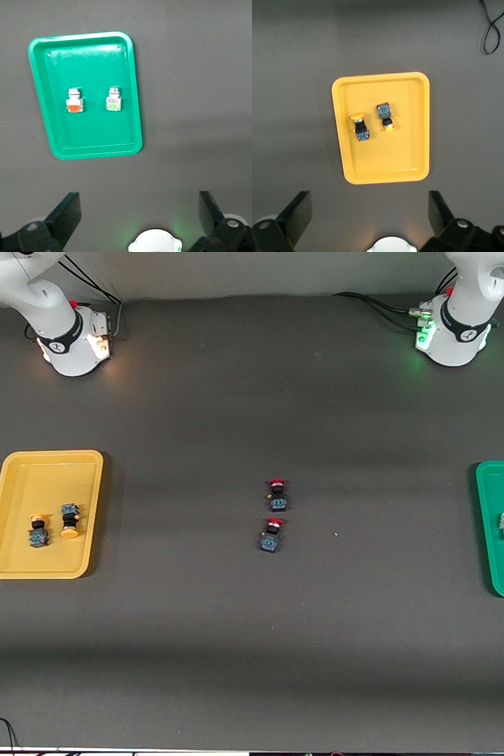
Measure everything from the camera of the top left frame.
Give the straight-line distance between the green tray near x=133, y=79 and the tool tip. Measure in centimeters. I estimate 41.6 cm.
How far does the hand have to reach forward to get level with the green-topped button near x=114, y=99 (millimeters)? About 390 mm, forward only.
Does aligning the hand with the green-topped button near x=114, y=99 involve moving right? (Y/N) N
